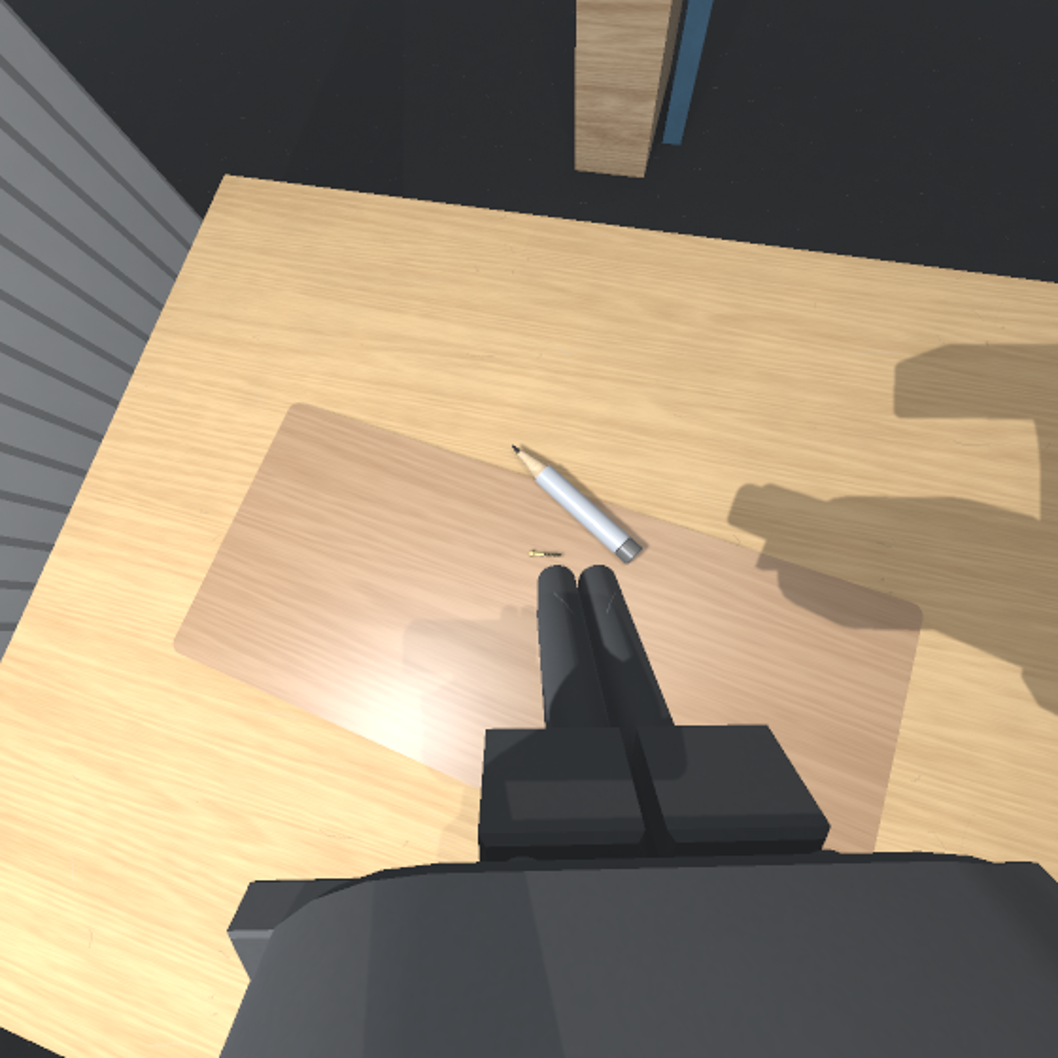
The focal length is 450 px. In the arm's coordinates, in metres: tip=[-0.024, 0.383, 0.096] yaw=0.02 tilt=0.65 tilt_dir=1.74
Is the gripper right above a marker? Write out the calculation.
Marker: pixel (580, 509)
Where the gripper would land if lowered vertically: (573, 615)
Error right in the picture ≈ 0.008 m
Error up in the picture ≈ 0.074 m
Picture right, in the arm's axes = (cos(yaw), sin(yaw)) = (cos(0.02), sin(0.02)) = (1.000, 0.020)
Picture up, in the arm's axes = (-sin(yaw), cos(yaw)) = (-0.020, 1.000)
Move = error right × picture right + error up × picture up = 0.008 × (1.000, 0.020) + 0.074 × (-0.020, 1.000) = (0.007, 0.074) m
New position = tip + move = (-0.024, 0.383) + (0.007, 0.074) = (-0.017, 0.457) m
Length of the move = √(0.007² + 0.074²) = 0.074 m
Lined up (within 0.02 m)? 0.074 ≥ 0.02, so no
